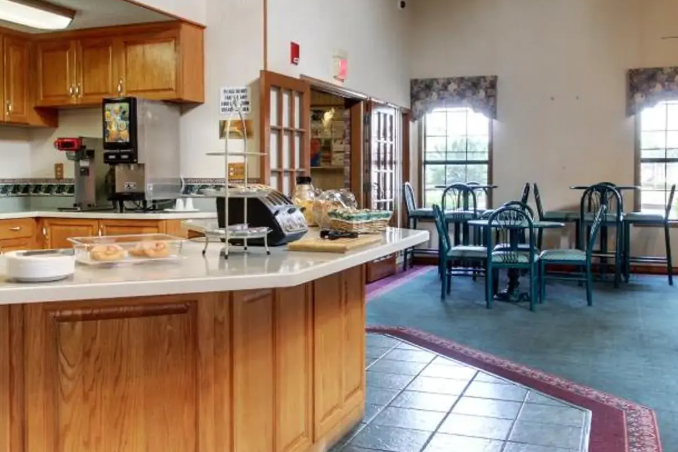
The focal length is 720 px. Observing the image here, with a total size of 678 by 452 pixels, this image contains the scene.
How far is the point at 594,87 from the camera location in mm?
8141

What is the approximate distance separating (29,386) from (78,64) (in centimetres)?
396

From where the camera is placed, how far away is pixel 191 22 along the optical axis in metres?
5.16

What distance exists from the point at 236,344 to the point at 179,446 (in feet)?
1.08

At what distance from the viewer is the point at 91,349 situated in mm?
2010

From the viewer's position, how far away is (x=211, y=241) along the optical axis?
101 inches

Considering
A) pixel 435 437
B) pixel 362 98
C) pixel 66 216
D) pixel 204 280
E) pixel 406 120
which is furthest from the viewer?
pixel 406 120

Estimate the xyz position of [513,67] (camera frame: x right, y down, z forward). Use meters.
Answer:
(2.04, -1.90, 8.40)

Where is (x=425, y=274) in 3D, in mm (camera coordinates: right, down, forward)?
(932, 500, 7965)

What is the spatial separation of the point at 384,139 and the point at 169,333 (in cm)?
624

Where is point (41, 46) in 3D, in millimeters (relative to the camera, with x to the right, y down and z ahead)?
(-2332, -1421, 5428)

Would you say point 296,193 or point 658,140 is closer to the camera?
point 296,193

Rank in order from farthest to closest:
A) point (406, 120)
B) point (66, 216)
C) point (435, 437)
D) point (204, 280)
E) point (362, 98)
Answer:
point (406, 120), point (362, 98), point (66, 216), point (435, 437), point (204, 280)

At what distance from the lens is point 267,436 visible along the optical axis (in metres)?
2.47

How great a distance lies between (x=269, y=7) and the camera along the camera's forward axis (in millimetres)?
5322

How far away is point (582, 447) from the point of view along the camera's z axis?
3.10 meters

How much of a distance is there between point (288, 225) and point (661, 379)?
2563 millimetres

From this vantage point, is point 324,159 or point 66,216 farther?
point 324,159

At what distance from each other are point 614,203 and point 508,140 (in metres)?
1.53

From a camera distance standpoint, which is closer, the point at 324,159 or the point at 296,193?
the point at 296,193

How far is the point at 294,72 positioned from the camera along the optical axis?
562cm

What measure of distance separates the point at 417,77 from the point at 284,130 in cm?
344

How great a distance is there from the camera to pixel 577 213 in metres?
7.72
